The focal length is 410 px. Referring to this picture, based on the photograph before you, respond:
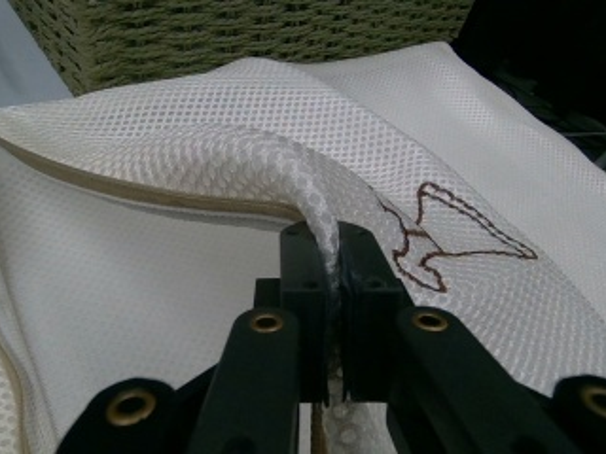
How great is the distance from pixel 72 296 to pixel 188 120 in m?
0.104

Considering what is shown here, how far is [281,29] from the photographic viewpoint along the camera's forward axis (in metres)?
0.279

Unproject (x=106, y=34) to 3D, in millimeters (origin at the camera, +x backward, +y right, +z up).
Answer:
(-207, -101, 99)

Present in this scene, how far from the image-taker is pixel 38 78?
263mm

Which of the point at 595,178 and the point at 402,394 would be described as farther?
the point at 595,178

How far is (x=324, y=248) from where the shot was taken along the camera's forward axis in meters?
0.103

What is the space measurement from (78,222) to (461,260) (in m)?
0.189

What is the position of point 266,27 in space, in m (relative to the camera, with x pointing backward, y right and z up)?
(-0.270, -0.024, 0.132)

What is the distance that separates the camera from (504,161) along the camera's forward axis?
316mm

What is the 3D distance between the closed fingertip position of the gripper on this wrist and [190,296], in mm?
101

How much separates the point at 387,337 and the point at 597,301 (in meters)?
0.252

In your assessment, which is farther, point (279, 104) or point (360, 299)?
point (279, 104)

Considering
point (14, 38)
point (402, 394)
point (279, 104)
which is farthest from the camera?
point (14, 38)

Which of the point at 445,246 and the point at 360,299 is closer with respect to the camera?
the point at 360,299

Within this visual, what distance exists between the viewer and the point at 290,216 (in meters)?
0.140

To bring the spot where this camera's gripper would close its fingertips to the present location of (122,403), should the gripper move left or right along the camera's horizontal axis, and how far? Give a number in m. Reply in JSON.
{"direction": "left", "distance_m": 0.030}

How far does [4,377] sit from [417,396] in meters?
0.165

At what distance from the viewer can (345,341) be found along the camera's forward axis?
0.278ft

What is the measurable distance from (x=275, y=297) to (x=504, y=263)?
16.9 cm

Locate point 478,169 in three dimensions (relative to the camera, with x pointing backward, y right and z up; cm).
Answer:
(-30.7, 12.9, 4.3)

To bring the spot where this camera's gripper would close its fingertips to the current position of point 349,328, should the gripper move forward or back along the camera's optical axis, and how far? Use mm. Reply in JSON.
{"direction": "back", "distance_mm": 30}

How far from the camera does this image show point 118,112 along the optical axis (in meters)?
0.213

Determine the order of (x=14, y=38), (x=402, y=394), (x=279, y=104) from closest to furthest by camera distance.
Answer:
1. (x=402, y=394)
2. (x=279, y=104)
3. (x=14, y=38)

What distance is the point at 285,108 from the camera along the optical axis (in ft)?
0.749

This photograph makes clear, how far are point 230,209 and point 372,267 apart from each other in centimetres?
8.5

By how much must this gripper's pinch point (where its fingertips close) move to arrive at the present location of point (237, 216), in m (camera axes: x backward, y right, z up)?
(-0.047, -0.030, 0.010)

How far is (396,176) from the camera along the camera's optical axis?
224 mm
